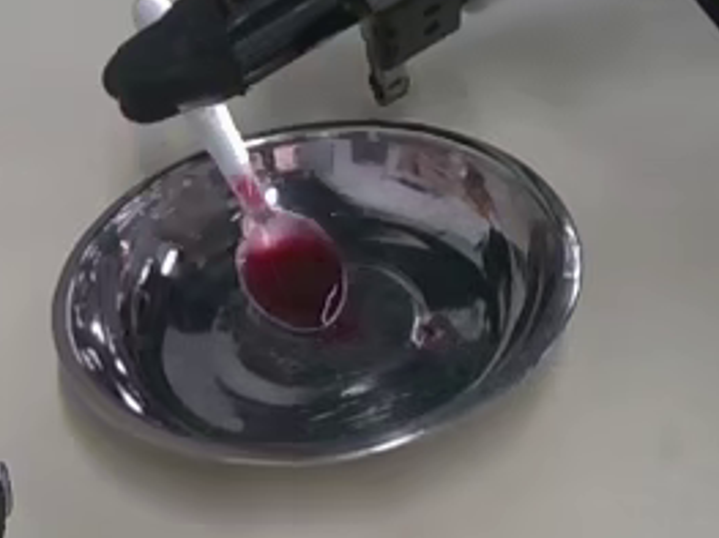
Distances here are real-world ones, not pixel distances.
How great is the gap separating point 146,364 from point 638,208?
0.505 ft

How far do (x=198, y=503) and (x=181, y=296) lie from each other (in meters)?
0.071

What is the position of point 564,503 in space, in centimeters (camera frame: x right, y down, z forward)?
(4.8, 5.6, 25.2)

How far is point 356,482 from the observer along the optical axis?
0.264m

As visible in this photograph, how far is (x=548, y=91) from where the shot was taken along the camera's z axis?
0.388 metres

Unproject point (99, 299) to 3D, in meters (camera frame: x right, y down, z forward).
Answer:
(-0.072, 0.009, 0.297)

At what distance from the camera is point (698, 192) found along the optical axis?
0.337m

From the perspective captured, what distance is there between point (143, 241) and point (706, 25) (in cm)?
24.6

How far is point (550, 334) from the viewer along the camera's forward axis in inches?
10.37

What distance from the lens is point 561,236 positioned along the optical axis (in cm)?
29.1

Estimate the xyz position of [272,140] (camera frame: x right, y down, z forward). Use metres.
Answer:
(-0.026, -0.037, 0.329)

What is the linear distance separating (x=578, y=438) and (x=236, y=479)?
0.085 m

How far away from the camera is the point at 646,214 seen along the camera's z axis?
33.1 cm

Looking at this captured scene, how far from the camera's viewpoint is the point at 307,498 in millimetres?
261

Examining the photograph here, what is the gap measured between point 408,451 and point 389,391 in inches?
0.73

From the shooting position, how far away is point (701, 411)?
0.270 m

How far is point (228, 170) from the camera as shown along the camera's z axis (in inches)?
12.50

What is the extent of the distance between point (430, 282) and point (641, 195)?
75mm
